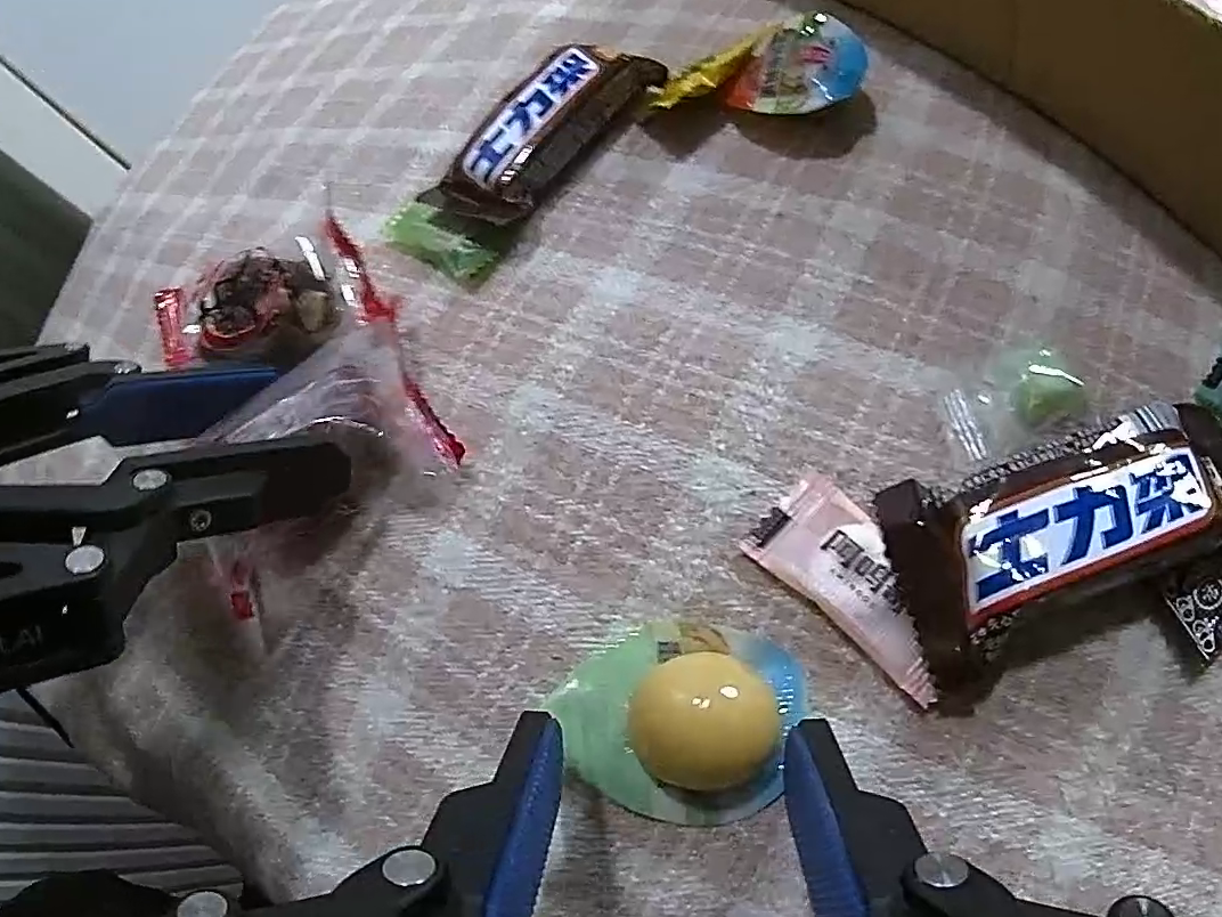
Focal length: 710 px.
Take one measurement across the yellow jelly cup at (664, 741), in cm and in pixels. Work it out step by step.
True span: about 4.0 cm
Endpoints: (643, 814), (699, 624)
Apparent span = sqrt((699 - 643)^2 + (814 - 624)^2) = 198 px
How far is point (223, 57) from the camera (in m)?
0.293
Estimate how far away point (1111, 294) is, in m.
0.137
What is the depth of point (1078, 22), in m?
0.110
